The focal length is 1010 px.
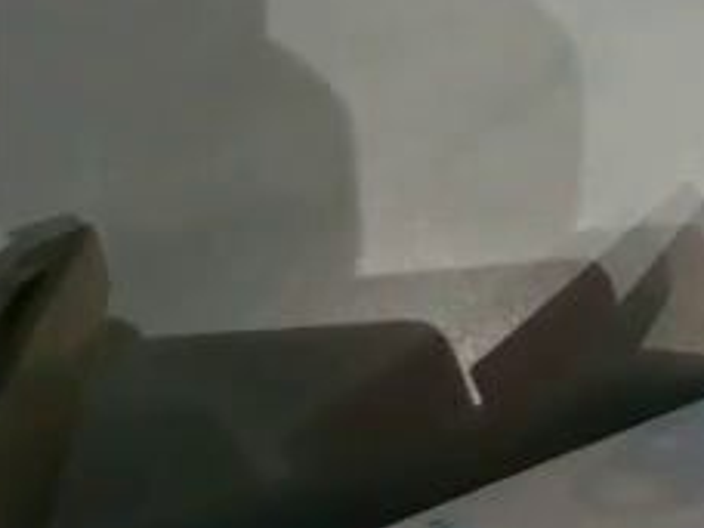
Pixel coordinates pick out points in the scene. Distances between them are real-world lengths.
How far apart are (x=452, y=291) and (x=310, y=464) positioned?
0.105 feet

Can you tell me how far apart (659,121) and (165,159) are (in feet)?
0.237

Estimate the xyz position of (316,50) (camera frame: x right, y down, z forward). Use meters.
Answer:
(-0.005, -0.030, 0.146)

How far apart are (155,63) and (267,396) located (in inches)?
1.90

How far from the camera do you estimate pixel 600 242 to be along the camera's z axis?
15.0 centimetres

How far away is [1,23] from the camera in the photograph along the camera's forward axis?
14.0cm

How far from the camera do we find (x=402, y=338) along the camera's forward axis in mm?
147

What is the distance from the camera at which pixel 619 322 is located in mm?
152

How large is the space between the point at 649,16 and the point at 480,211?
4.0cm

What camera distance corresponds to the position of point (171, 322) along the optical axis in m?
0.142

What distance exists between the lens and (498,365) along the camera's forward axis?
0.150 m

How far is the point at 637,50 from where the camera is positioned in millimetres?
152

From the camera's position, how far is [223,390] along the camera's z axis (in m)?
0.144

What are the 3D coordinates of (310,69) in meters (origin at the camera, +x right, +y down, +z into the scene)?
(-0.005, -0.027, 0.145)

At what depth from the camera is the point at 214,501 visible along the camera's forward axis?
144 millimetres

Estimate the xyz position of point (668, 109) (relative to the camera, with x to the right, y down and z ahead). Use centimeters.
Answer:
(4.8, -2.3, 15.2)

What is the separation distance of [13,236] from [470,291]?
0.204 ft

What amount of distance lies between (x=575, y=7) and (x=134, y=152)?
0.067 metres
